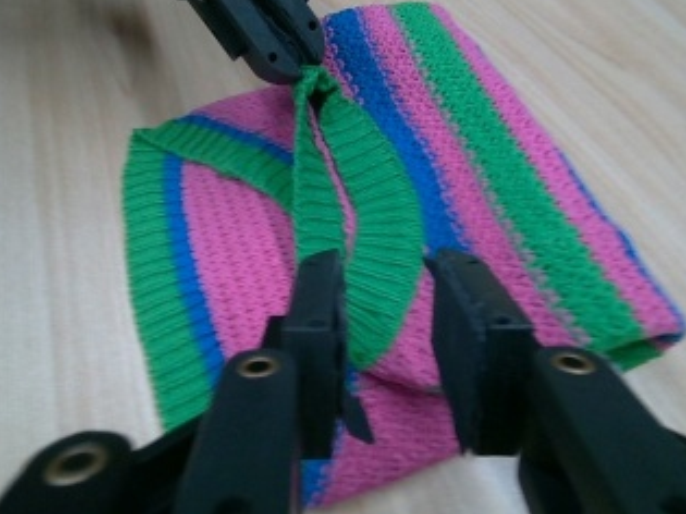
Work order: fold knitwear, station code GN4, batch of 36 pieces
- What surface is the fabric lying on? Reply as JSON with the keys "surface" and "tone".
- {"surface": "wood-grain surface", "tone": "light"}
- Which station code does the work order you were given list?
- GN4
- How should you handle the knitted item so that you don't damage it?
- Grip gently, avoid snagging or stretching
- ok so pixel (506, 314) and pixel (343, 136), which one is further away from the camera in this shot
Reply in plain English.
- Of pixel (506, 314) and pixel (343, 136), the camera is farther from pixel (343, 136).
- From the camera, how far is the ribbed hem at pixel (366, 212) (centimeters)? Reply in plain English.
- From the look of it, the ribbed hem at pixel (366, 212) is 16.6 cm from the camera.
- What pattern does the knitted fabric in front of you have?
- It has stripes of pink, green and blue.
